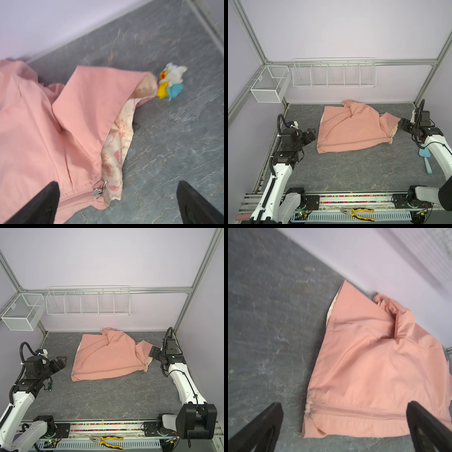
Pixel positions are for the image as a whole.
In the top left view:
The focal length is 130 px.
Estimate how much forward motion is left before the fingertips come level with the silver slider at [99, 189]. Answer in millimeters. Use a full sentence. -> Along the tool axis, the silver slider at [99, 189] sits beyond the tool tip by 76 millimeters.
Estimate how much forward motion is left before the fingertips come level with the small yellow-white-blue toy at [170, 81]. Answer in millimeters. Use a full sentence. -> Along the tool axis, the small yellow-white-blue toy at [170, 81] sits beyond the tool tip by 187 millimeters.
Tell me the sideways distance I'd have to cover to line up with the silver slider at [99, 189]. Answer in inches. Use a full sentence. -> I need to move sideways to line up with the silver slider at [99, 189], and the move is 1.1 inches to the left.
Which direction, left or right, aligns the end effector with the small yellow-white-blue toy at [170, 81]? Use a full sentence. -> To grasp the small yellow-white-blue toy at [170, 81], the jaws have to slide right.
